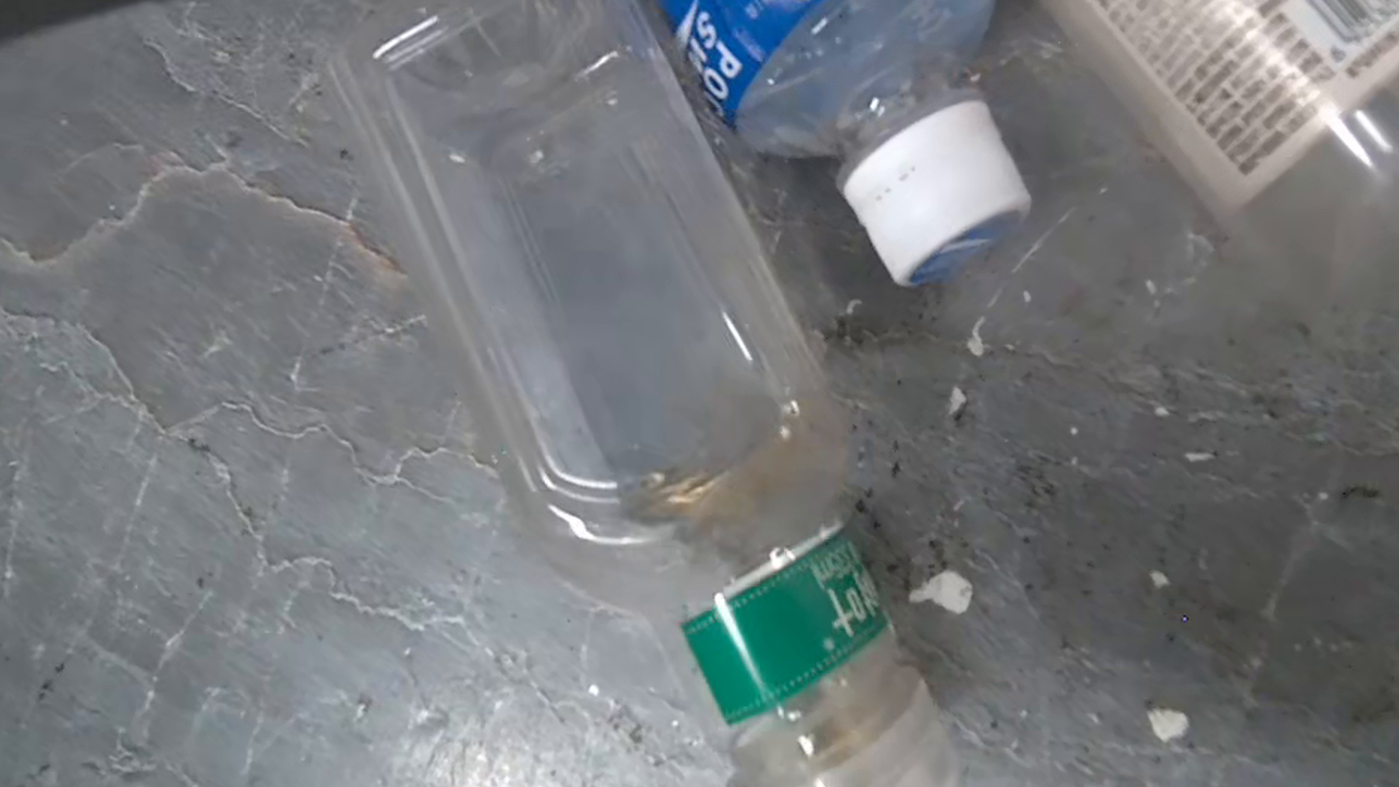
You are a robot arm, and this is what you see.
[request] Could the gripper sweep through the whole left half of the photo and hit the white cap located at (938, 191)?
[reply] no
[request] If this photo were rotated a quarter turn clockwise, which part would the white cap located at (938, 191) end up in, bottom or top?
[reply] bottom
